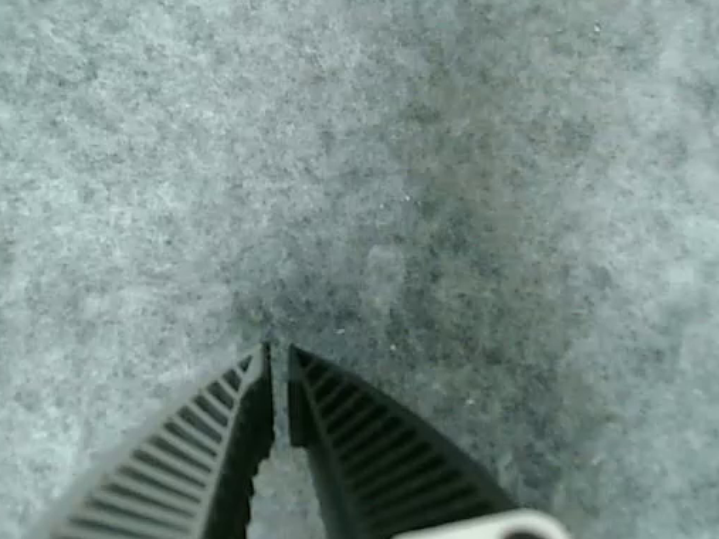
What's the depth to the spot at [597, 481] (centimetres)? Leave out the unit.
16.0

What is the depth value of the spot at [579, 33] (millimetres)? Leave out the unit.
162

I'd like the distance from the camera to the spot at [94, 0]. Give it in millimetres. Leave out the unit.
156

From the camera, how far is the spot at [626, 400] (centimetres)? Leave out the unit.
16.1

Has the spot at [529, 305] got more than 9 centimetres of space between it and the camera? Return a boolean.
true

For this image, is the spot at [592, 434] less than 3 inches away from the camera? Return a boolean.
false

